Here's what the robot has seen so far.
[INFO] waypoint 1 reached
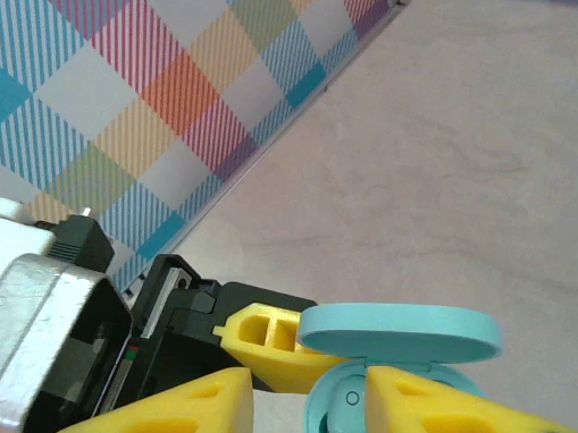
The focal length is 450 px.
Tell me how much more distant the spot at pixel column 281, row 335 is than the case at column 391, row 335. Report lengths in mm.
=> 51 mm.
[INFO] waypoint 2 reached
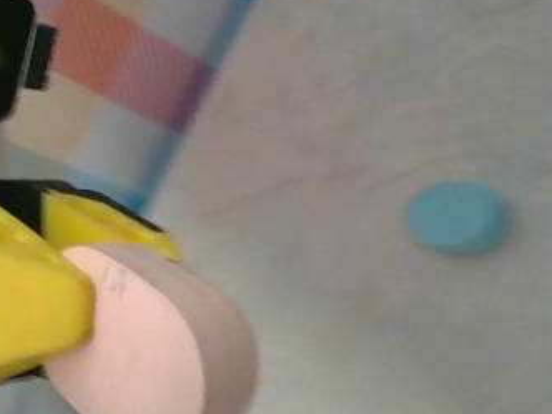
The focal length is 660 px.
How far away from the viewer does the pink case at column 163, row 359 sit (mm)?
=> 130 mm.
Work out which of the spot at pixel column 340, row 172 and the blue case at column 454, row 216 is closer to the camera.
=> The blue case at column 454, row 216.
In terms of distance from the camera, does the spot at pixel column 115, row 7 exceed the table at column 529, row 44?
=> Yes.
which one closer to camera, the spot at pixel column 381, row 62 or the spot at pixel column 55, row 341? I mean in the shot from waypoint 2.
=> The spot at pixel column 55, row 341.
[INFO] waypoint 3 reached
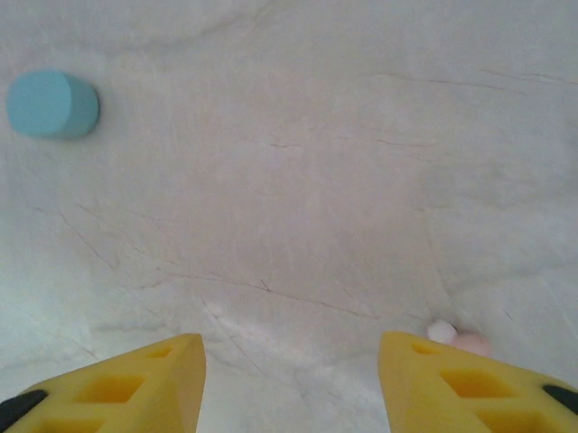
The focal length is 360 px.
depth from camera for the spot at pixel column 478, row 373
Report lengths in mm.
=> 69 mm.
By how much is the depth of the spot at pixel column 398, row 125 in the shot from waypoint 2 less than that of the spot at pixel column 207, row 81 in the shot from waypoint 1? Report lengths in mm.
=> 153 mm.
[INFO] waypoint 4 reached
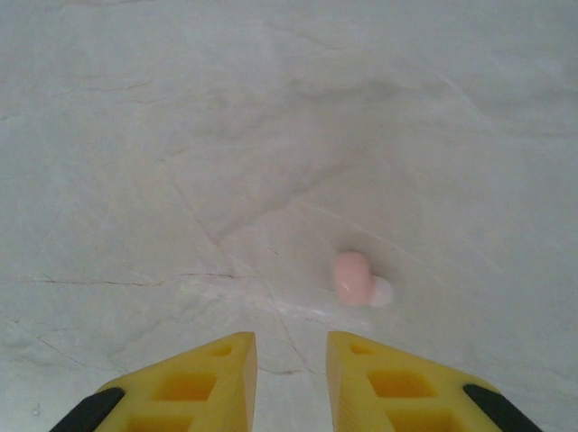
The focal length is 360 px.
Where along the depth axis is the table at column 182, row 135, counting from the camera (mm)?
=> 144 mm.
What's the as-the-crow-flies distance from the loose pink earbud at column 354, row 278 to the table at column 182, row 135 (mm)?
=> 92 mm.
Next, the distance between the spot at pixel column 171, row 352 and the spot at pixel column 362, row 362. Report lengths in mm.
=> 133 mm.
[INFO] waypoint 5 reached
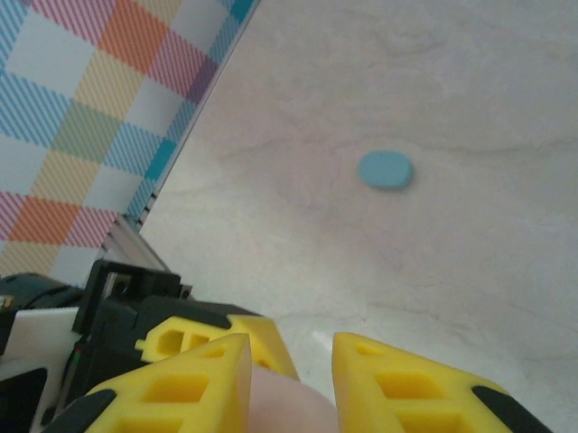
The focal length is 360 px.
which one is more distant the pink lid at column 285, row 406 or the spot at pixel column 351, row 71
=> The spot at pixel column 351, row 71.
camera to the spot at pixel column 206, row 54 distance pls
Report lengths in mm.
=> 656 mm.
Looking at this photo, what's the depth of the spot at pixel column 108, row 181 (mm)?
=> 650 mm.
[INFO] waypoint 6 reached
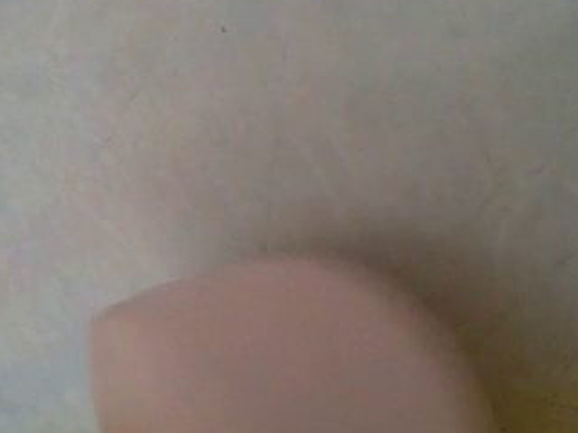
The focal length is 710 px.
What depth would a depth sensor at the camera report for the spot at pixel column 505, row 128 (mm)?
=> 68 mm.
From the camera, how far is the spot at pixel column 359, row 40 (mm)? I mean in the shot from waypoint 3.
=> 175 mm.
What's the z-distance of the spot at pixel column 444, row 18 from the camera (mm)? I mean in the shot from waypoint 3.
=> 162 mm.
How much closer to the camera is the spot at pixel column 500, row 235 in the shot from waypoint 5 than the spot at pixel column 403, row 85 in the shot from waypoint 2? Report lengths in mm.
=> 160 mm.
